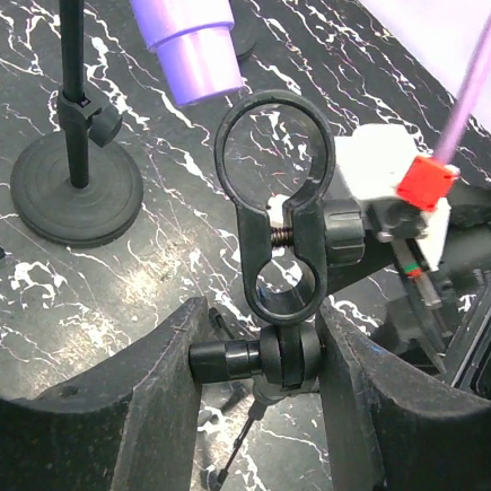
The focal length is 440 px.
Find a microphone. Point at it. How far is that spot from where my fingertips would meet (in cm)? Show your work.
Where the fingertips would meet: pixel (261, 311), depth ≈ 14.9 cm
Microphone: pixel (186, 22), depth ≈ 13.7 cm
Ahead = object depth - fingertip depth = 13.7 - 14.9 = -1.2 cm
Right of the fingertips ≈ -2.3 cm
Down from the fingertips ≈ -9.2 cm
Straight-line distance = √(ahead² + right² + down²) = √((-1.2)² + (-2.3)² + (-9.2)²) = 9.6 cm
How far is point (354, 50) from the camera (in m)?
0.60
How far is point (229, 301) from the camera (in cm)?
44.2
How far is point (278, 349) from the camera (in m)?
0.12
